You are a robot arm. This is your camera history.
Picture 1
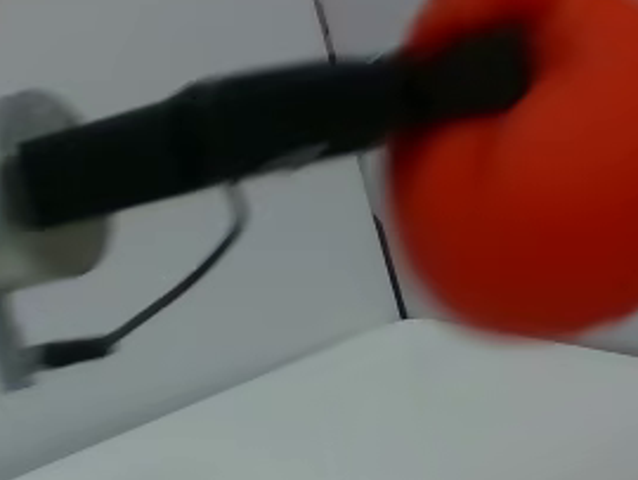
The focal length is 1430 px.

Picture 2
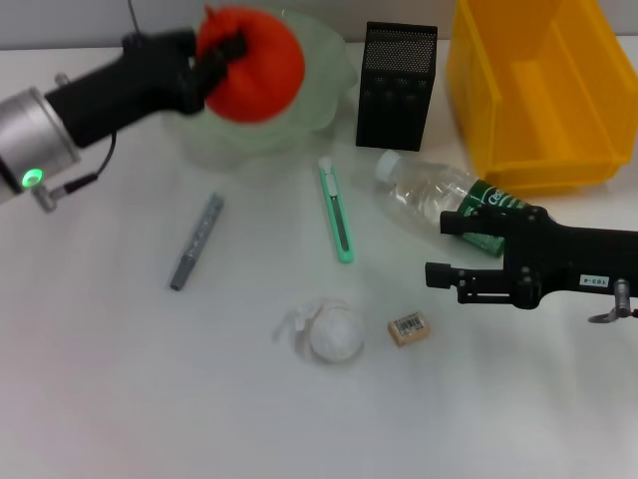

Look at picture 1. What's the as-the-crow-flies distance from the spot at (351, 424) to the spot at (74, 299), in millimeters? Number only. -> 205
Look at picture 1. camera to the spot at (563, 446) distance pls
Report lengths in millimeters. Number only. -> 677
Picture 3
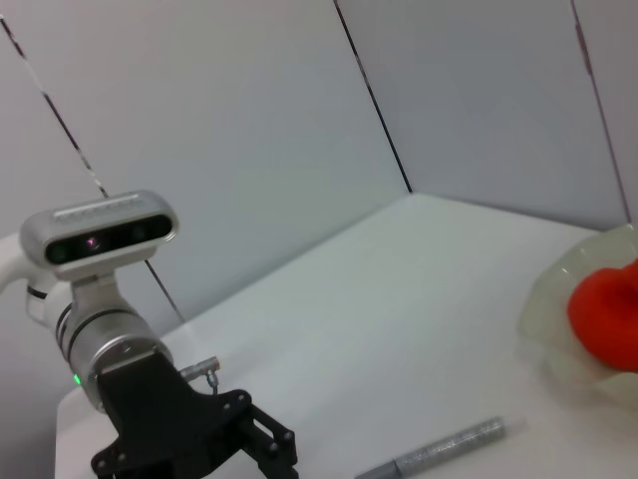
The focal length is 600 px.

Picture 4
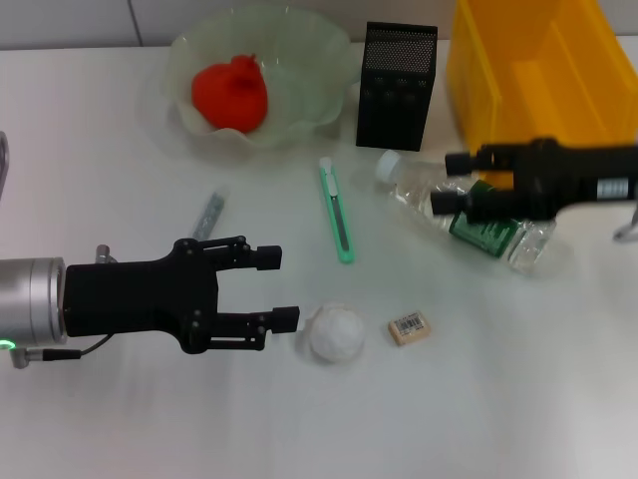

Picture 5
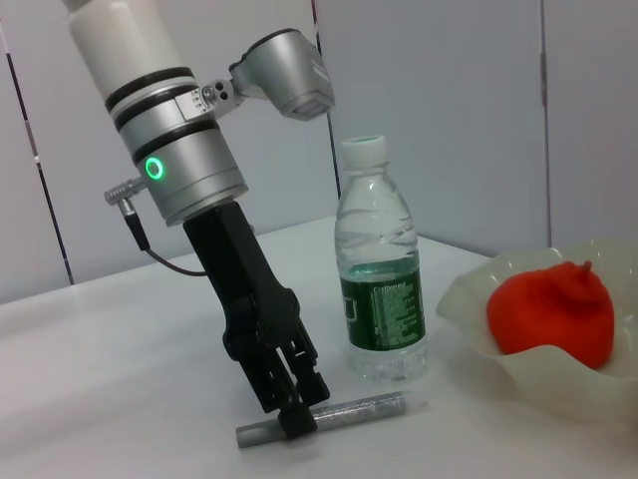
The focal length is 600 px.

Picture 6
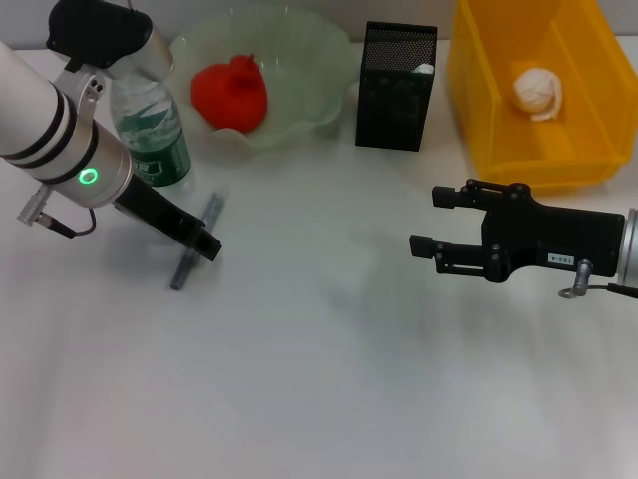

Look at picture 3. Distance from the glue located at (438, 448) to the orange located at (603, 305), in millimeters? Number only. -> 153
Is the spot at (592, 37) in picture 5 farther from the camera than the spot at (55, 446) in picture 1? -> no
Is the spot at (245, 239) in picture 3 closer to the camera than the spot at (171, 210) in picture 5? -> no
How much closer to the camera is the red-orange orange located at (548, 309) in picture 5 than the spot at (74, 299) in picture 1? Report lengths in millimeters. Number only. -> 466
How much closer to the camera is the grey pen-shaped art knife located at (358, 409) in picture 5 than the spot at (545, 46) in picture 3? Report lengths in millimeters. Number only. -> 171
